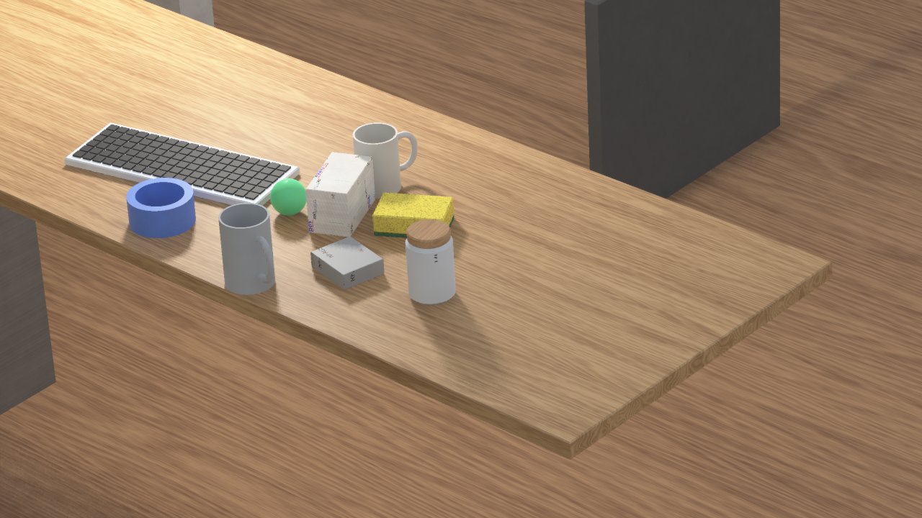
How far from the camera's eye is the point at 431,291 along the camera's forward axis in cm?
501.2

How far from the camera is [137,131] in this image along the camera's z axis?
18.044 feet

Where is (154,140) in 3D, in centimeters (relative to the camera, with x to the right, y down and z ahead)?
(-48.9, -18.9, 547.6)

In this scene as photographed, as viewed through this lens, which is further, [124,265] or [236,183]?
[124,265]

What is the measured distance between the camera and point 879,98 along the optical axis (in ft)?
24.580

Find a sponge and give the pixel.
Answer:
(409, 212)

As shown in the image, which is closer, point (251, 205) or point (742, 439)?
point (251, 205)

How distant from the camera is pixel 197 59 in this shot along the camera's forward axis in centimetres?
574.3

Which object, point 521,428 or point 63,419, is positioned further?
point 63,419

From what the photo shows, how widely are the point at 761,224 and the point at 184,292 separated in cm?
119.0

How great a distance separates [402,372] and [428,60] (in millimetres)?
2925

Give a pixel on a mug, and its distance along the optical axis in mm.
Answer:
[246, 248], 5041 mm

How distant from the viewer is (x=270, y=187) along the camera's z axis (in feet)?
17.481

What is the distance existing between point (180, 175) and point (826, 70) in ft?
8.486

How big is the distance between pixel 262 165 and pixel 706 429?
1.365 metres

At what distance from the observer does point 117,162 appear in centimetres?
541.5

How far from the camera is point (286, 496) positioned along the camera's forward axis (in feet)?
20.629

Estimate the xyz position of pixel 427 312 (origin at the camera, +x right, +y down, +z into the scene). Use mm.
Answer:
(-49, 78, 5015)

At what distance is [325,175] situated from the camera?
522.4 cm
